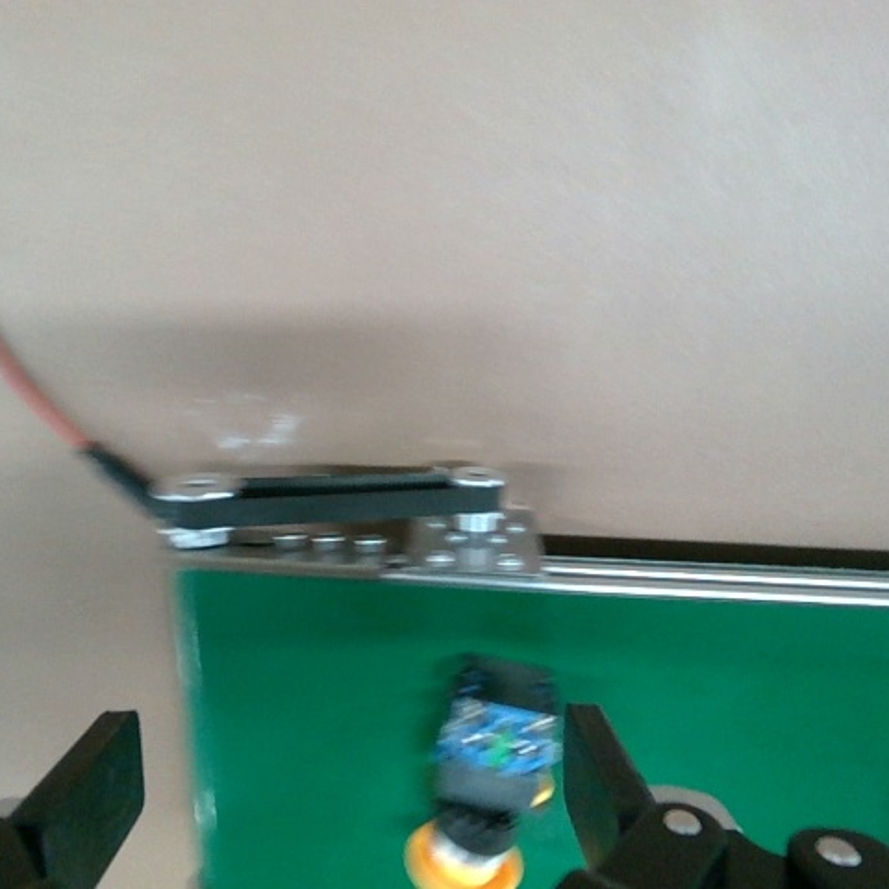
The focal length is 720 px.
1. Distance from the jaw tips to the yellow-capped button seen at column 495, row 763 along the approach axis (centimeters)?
7.4 centimeters
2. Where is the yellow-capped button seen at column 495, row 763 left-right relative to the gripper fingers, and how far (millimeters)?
42 millimeters to the right
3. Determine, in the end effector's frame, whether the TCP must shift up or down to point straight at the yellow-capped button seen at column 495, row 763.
down
